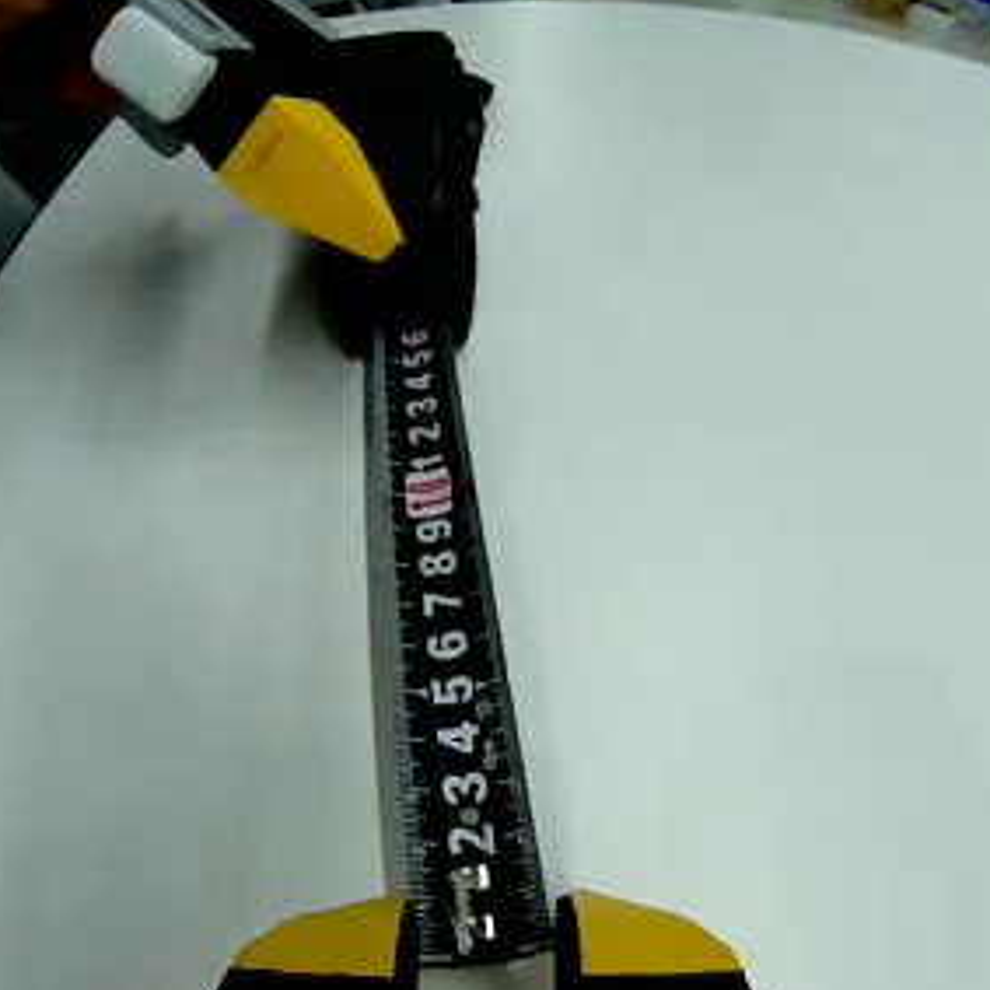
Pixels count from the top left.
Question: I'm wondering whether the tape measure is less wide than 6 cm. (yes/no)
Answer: yes

